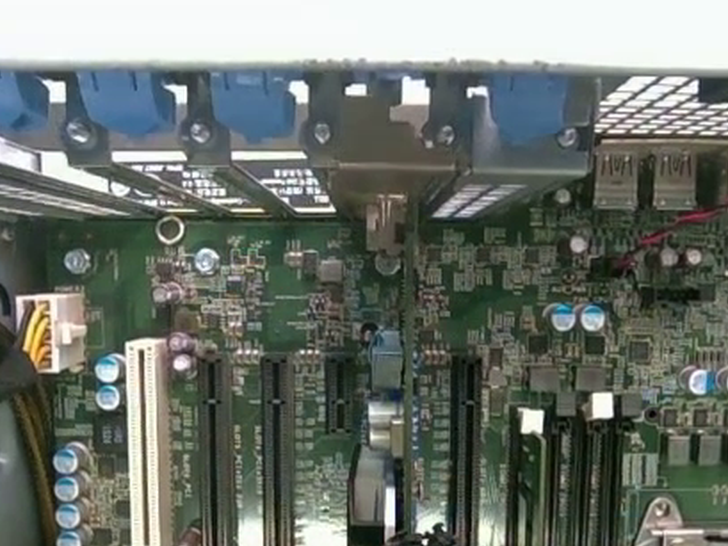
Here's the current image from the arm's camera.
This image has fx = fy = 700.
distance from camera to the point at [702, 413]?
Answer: Its depth is about 0.225 m.
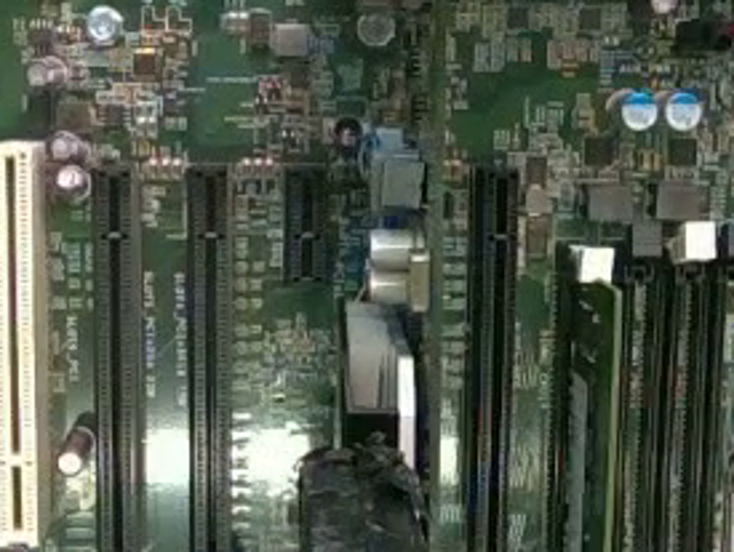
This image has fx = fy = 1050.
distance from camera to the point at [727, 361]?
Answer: Its depth is about 0.245 m.
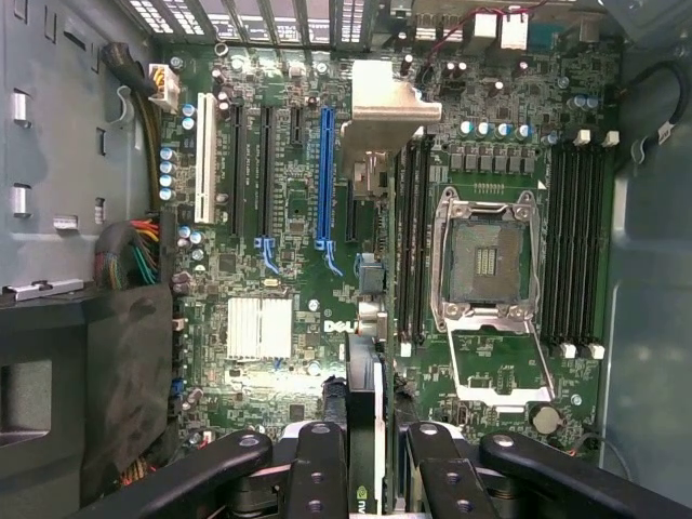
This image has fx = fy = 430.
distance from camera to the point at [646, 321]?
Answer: Its depth is about 0.269 m.
